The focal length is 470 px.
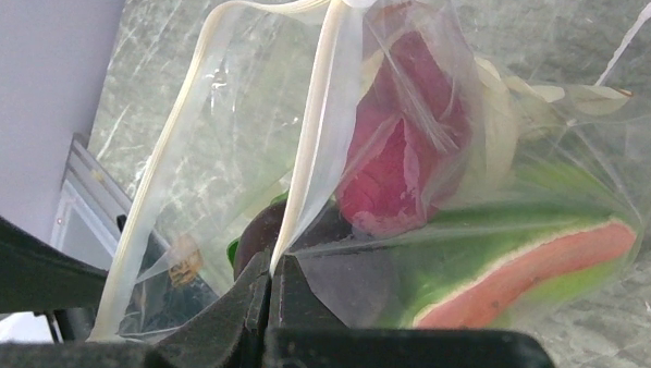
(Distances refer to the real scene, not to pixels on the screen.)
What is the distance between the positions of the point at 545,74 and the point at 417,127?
0.570 feet

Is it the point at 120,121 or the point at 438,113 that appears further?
the point at 120,121

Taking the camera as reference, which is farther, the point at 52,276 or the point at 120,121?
the point at 120,121

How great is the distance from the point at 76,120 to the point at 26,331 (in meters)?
0.346

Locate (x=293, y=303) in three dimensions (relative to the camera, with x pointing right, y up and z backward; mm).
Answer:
(-7, -25, -97)

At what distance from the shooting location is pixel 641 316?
0.935 feet

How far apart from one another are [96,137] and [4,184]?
0.141 meters

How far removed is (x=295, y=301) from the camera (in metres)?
0.098

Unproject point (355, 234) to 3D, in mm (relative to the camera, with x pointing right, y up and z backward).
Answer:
(11, -18, -172)

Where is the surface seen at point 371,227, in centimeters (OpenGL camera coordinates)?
(1.7, -1.6, -17.6)

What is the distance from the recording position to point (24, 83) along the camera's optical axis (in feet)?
1.843

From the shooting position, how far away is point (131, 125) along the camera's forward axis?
0.577 meters

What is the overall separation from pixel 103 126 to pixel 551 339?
564 millimetres

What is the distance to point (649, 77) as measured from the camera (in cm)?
28.0

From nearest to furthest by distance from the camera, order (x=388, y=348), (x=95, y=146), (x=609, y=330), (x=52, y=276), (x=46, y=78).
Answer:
(x=388, y=348) → (x=52, y=276) → (x=609, y=330) → (x=46, y=78) → (x=95, y=146)

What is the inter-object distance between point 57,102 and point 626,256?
64.1 cm

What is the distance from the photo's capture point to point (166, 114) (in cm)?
53.5

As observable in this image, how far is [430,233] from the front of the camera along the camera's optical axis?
0.191 m

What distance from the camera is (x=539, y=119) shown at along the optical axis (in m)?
0.309

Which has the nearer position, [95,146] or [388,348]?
[388,348]

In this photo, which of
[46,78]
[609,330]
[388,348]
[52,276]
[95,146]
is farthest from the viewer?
[95,146]

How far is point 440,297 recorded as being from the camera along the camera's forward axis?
0.193 metres

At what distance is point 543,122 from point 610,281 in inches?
4.12
